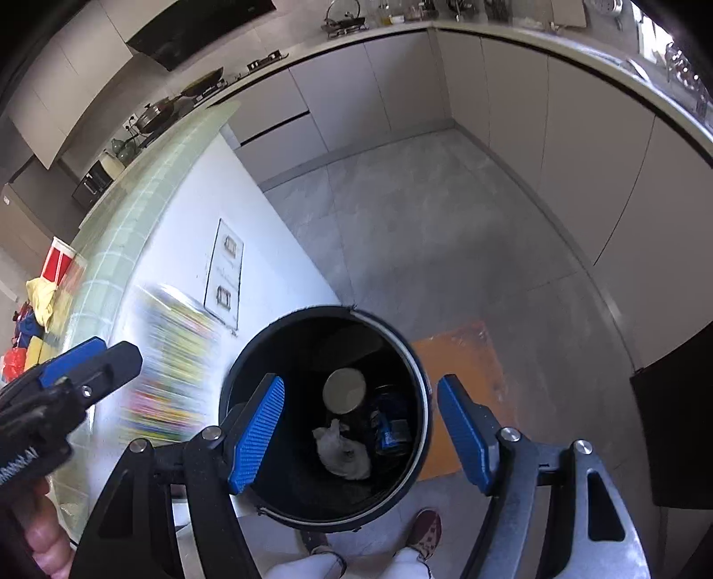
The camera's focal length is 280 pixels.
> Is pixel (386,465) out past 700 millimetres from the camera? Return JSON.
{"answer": false}
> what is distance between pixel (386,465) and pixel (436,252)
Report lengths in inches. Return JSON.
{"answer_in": 35.9}
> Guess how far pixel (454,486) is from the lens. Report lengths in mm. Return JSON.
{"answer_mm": 673}
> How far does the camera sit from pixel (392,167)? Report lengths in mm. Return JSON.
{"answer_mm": 1422}
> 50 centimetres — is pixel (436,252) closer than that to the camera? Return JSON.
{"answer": false}
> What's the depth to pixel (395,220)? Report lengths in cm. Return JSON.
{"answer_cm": 121.3}
